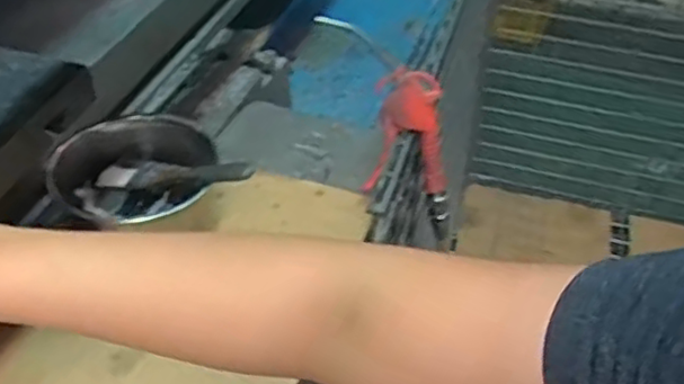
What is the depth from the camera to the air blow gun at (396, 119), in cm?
75.4
